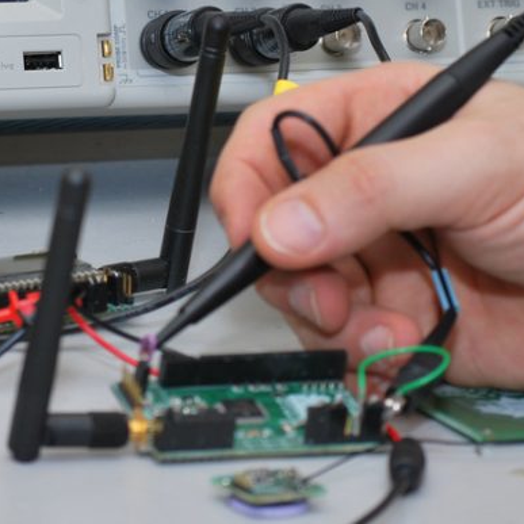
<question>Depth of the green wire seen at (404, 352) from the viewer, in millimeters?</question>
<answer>It's roughly 695 mm from the lens.</answer>
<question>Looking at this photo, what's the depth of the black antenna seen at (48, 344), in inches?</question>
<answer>It's 25.5 in away.</answer>
